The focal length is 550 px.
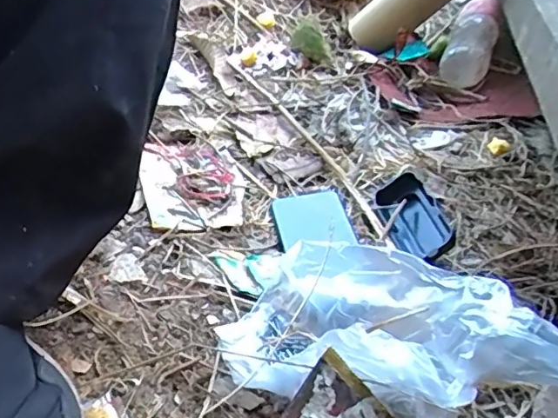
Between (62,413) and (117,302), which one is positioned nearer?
(62,413)

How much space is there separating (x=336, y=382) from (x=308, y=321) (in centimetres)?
10.9

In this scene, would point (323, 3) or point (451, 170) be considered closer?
point (451, 170)

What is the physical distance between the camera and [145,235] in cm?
54.1

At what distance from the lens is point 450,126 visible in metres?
0.770

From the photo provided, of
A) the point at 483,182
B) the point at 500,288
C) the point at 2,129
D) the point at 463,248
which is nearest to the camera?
the point at 2,129

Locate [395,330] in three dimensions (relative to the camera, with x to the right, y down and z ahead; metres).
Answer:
(0.087, 0.092, 0.419)

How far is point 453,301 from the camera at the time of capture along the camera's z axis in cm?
41.3

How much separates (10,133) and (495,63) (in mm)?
781

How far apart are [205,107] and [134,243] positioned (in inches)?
10.52

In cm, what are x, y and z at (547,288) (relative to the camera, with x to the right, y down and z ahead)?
(25.4, 7.7, 54.7)

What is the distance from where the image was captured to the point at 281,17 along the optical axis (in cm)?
95.7

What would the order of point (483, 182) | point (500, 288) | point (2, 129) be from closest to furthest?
point (2, 129), point (500, 288), point (483, 182)

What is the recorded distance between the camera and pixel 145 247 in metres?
0.527

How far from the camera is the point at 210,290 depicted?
1.634 ft

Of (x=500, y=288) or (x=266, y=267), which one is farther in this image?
(x=266, y=267)

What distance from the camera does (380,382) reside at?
0.385 meters

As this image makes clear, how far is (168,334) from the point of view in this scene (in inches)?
18.05

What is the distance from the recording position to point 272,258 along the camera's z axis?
1.772 ft

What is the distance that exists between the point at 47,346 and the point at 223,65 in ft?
1.667

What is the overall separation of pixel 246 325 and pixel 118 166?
0.177m

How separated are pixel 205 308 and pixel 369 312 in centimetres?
14.6

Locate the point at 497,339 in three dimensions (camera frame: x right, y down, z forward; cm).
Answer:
(14.0, 8.5, 36.5)
